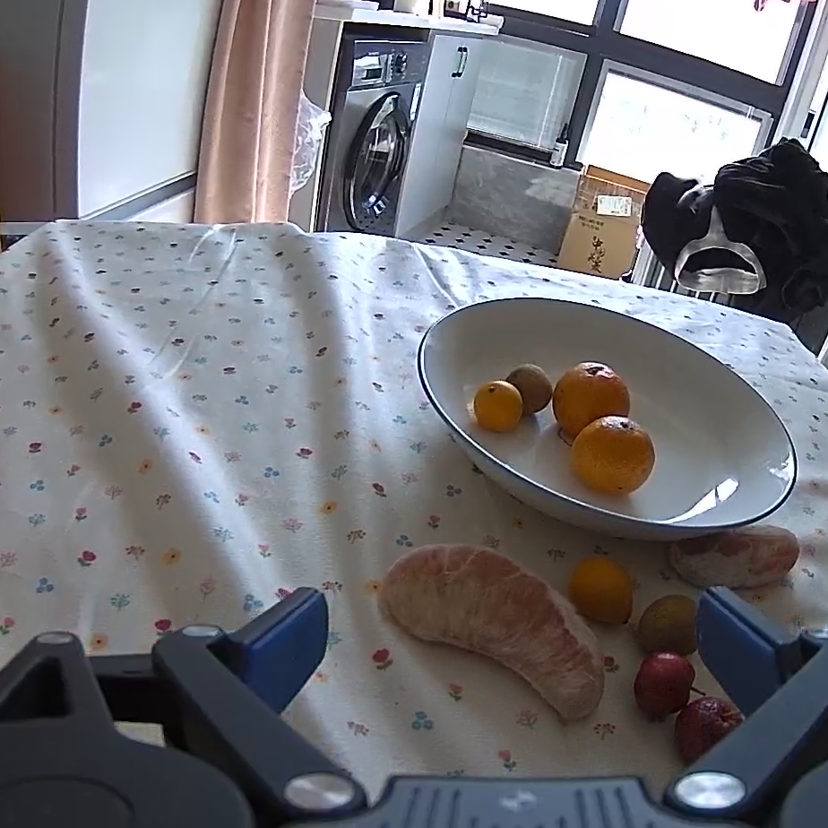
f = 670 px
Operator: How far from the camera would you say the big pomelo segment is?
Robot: 23.5 cm.
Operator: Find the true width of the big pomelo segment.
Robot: 3.6 cm.
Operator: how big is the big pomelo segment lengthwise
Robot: 8.9 cm.
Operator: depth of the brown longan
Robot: 35.1 cm.
